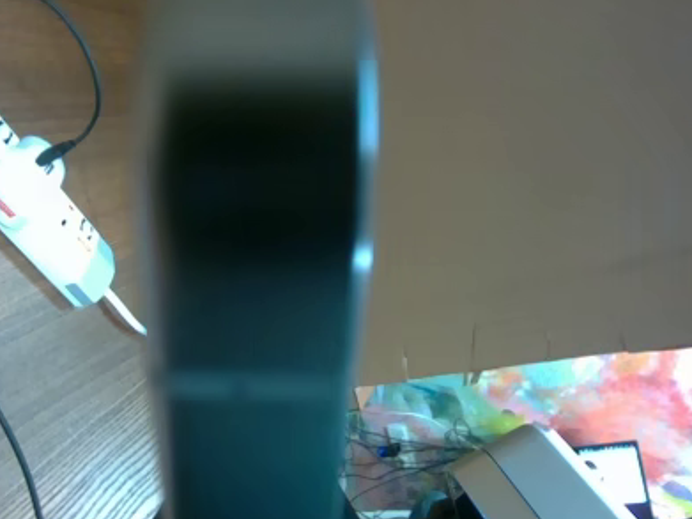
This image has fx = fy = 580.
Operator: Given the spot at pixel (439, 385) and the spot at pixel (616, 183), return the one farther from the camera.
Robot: The farther one is the spot at pixel (439, 385).
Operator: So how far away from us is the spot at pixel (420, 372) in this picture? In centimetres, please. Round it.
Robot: 100cm, roughly.
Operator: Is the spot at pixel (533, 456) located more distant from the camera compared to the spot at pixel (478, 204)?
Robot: No.
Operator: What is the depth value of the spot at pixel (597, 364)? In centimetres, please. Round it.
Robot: It's 235cm away.
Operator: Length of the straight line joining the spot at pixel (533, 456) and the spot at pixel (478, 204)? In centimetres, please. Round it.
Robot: They're about 78cm apart.
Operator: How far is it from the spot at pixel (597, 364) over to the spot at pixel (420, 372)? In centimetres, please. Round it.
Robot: My estimate is 160cm.
